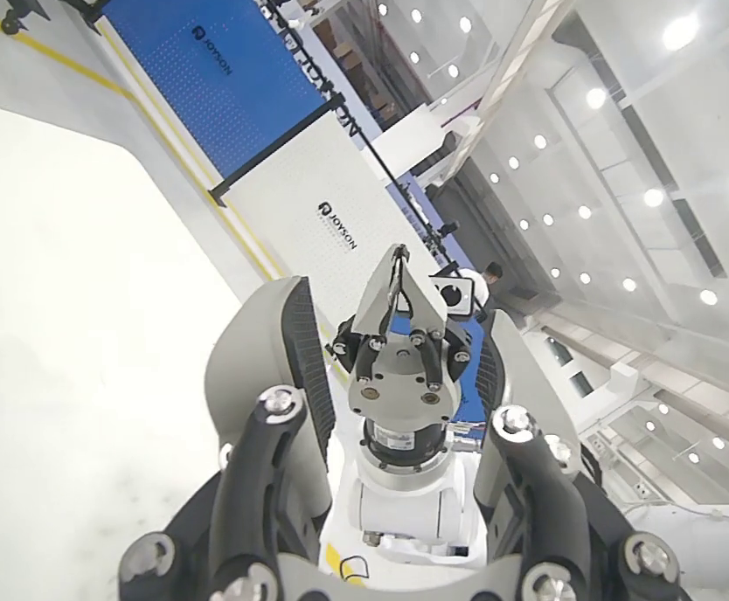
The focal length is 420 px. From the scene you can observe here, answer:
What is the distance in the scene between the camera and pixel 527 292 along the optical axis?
856.5 centimetres

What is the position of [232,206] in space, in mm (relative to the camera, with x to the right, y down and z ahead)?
(-988, -703, 3274)

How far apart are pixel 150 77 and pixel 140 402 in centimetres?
345.8

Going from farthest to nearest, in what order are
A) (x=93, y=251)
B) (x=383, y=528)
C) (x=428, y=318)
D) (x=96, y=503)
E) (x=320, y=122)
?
1. (x=320, y=122)
2. (x=93, y=251)
3. (x=383, y=528)
4. (x=96, y=503)
5. (x=428, y=318)

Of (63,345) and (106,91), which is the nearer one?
(63,345)

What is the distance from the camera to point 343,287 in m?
3.308

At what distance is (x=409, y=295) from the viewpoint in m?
0.226

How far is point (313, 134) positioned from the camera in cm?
308.0

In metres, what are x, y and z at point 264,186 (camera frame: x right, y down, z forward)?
(-0.732, -0.839, 3.204)

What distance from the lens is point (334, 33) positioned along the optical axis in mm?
7858

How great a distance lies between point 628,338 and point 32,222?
8.180 meters

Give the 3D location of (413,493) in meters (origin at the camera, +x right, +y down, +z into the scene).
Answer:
(0.037, 0.147, 0.307)

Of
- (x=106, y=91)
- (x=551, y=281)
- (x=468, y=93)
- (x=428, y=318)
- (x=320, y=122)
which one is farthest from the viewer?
(x=551, y=281)

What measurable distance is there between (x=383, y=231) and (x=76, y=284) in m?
2.844

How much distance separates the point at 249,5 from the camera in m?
2.925

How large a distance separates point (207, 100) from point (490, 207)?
20.939 feet

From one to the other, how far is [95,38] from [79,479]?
3.618m

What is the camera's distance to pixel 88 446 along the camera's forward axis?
12.12 inches

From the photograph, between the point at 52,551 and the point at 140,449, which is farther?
the point at 140,449

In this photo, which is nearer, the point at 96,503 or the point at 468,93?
the point at 96,503

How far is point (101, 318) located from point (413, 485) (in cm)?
31.9

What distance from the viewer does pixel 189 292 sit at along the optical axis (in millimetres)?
575

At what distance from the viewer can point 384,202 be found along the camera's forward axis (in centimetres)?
312.2
